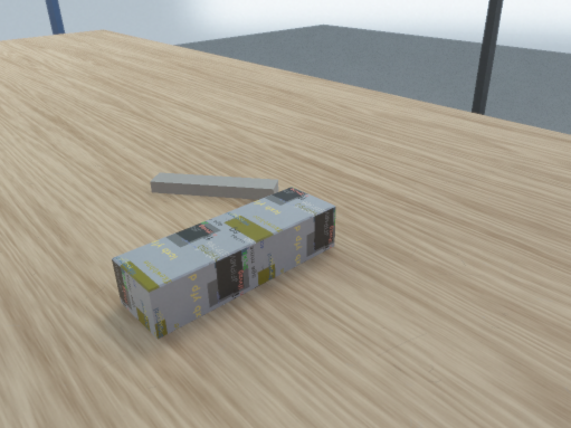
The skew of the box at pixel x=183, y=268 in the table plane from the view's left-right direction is 42°.
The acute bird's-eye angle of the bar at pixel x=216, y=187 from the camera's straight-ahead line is 79°.
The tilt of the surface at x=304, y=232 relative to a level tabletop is 90°.
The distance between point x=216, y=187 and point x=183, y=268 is 5.5 in.
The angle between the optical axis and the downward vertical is 62°.
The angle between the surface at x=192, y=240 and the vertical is 90°.
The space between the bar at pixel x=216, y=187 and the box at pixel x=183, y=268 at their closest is 1.6 in.
